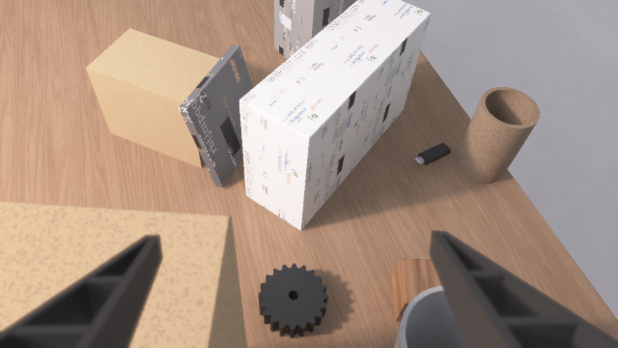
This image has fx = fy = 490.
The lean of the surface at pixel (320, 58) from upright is 90°.
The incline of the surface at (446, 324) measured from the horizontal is 84°.
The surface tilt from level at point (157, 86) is 0°.
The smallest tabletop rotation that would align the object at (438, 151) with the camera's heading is 55°.
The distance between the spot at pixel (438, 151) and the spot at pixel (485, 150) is 5.5 centimetres.
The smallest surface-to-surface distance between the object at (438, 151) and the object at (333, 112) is 4.3 centimetres.
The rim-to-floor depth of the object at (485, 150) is 7.3 centimetres.
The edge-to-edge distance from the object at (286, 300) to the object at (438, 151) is 16.2 centimetres.
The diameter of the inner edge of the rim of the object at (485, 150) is 4.3 centimetres.
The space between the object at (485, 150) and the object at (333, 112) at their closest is 7.2 centimetres.
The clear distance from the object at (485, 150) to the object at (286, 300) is 18.6 centimetres.
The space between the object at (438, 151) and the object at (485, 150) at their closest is 0.6 centimetres.
